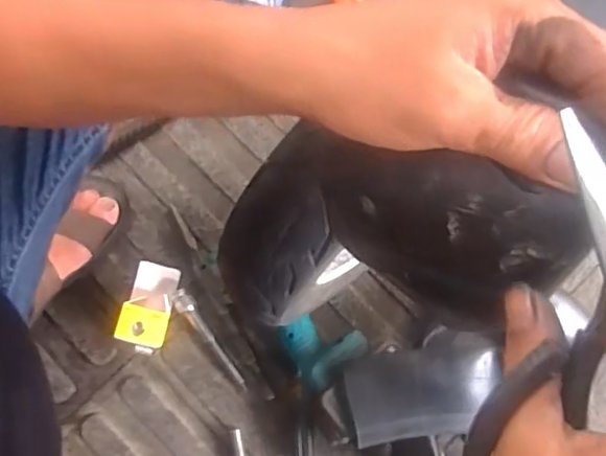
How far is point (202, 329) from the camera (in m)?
0.73
